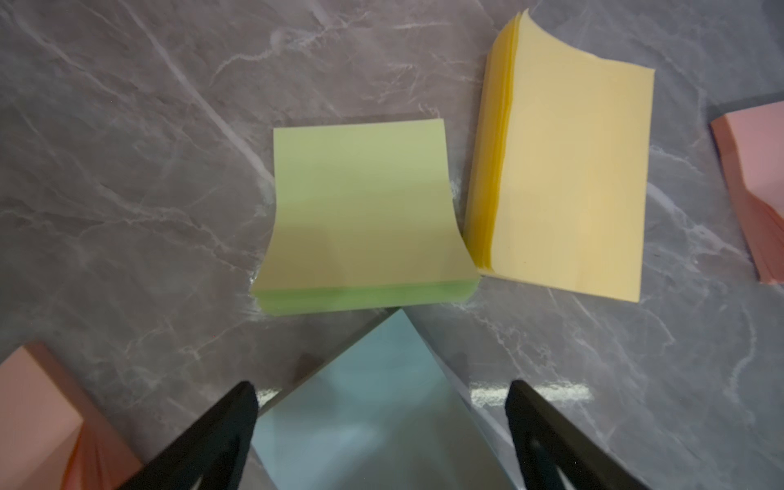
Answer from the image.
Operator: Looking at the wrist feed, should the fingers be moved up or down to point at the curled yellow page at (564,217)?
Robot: Judging by the wrist camera, the tool tip reaches alignment with the curled yellow page at (564,217) by moving up.
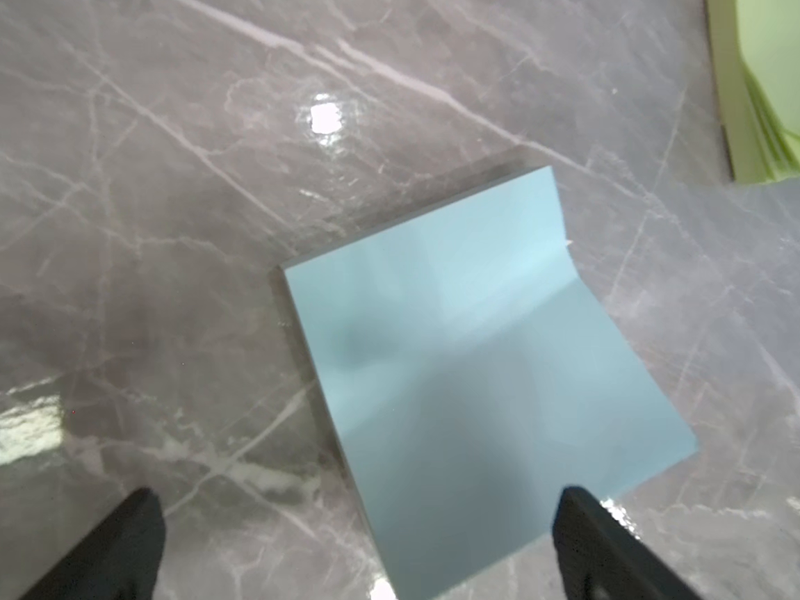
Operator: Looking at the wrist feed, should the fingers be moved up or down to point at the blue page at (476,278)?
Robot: Judging by the wrist camera, the tool tip reaches alignment with the blue page at (476,278) by moving up.
